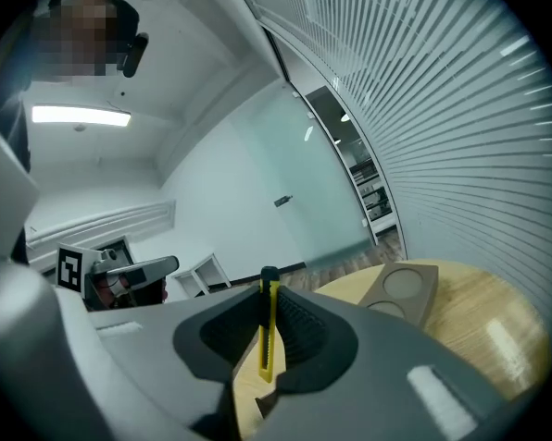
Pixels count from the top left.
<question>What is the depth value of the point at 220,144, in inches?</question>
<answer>69.8 in</answer>
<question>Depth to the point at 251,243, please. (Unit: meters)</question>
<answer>2.026 m</answer>
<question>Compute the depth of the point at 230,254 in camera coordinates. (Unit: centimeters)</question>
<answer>221.5 cm</answer>
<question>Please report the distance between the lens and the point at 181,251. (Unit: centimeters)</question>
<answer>252.2 cm</answer>
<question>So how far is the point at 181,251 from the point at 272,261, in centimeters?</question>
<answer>199.4 cm</answer>
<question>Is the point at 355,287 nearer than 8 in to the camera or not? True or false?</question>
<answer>false</answer>
